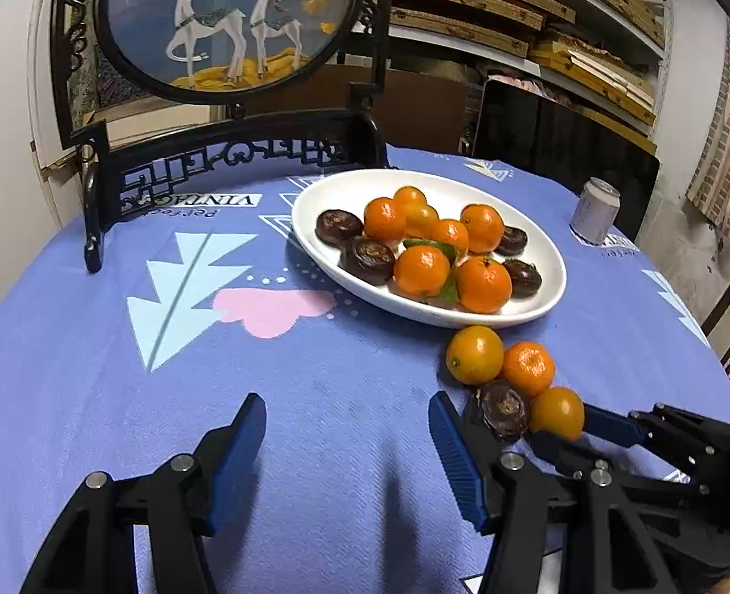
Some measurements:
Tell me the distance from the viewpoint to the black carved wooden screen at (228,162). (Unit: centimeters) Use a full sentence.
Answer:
The black carved wooden screen at (228,162) appears at a camera distance of 33.9 centimetres.
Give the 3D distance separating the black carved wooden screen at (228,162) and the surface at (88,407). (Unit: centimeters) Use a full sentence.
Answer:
A straight line from the black carved wooden screen at (228,162) to the surface at (88,407) would be 30.6 centimetres long.
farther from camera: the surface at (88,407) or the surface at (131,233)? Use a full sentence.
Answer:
Of the pair the surface at (88,407) and the surface at (131,233), the one farther out is the surface at (131,233).
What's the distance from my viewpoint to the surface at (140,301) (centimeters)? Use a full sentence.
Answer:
Relative to the camera, the surface at (140,301) sits at a depth of 20.9 centimetres.
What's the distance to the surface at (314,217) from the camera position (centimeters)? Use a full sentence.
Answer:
Relative to the camera, the surface at (314,217) sits at a depth of 28.8 centimetres.
